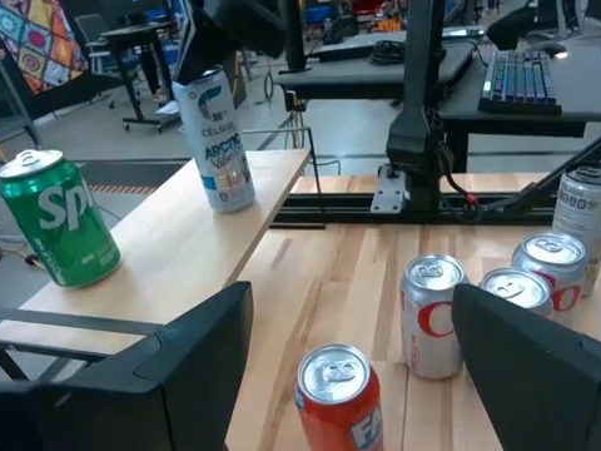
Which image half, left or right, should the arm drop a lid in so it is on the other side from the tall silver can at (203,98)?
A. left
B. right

B. right

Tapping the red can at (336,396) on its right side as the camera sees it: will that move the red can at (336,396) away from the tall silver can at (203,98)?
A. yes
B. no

B. no

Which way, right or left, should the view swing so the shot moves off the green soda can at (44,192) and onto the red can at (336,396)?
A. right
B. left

A. right

